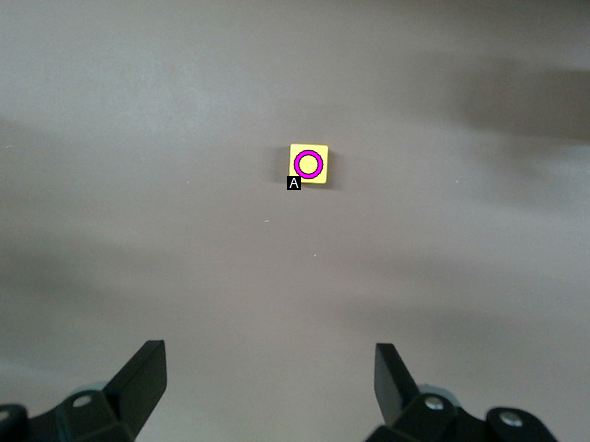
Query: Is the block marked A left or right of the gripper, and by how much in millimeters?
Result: right 28 millimeters
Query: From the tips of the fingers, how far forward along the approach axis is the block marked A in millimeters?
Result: 322 millimeters
